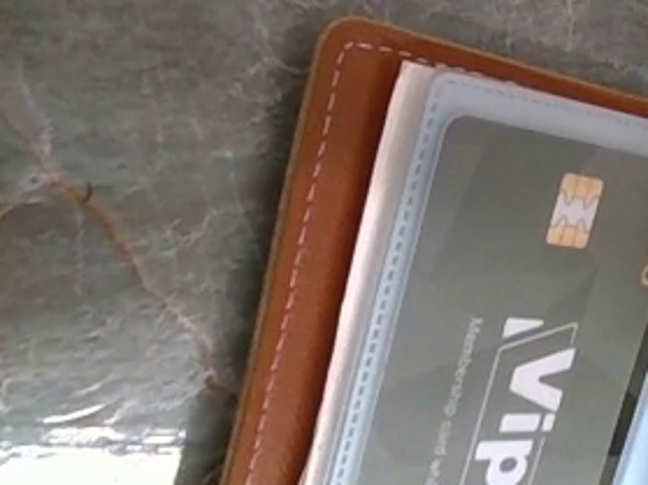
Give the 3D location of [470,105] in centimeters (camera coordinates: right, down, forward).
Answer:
(2.0, -1.9, 12.4)

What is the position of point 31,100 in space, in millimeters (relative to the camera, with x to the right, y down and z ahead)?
(-34, -17, 113)

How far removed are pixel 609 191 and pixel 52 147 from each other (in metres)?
0.080

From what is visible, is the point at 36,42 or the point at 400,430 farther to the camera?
the point at 400,430

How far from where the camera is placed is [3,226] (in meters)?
0.116

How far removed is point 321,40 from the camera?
0.390ft

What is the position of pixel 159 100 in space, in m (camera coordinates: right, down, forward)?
(-0.020, -0.018, 0.118)

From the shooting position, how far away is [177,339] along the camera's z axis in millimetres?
129

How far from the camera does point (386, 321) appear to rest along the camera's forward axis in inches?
5.01

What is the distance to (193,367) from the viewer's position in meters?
0.131

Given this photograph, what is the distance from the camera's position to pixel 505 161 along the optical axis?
12.8cm

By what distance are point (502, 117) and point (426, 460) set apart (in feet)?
0.174

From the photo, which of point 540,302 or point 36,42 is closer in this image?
point 36,42

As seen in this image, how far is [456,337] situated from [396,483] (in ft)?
0.078

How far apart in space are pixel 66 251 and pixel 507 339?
6.4 centimetres

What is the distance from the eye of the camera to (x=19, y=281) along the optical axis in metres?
0.119

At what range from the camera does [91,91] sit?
0.115 meters

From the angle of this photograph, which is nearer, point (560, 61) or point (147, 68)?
point (147, 68)

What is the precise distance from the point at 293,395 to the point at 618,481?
67mm

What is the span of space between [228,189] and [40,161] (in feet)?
0.078

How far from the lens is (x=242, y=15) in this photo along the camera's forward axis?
0.118 metres
